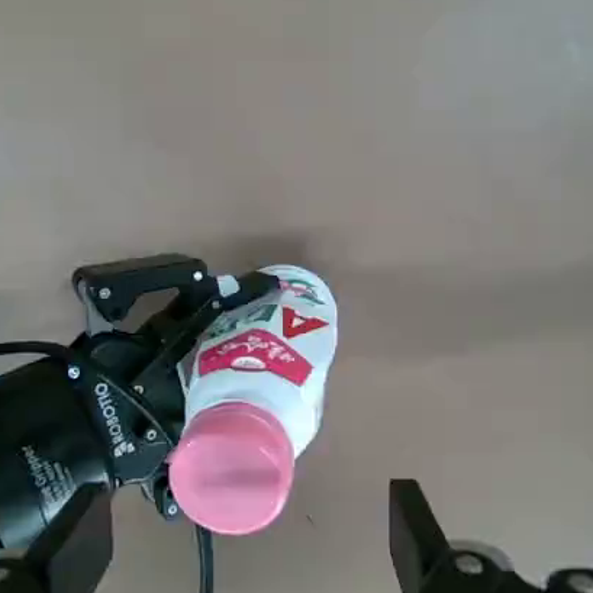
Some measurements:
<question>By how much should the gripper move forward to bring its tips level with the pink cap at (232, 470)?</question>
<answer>0.025 m.</answer>
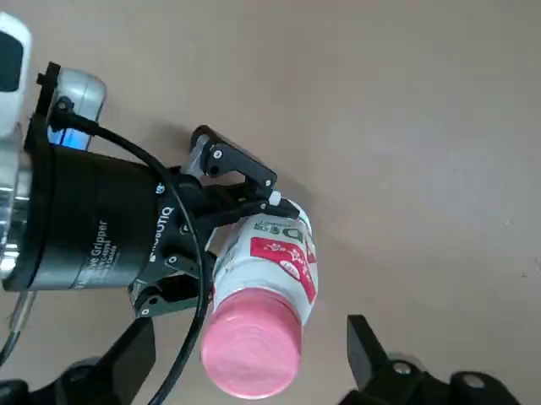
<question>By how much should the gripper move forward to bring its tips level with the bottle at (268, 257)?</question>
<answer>0.014 m.</answer>
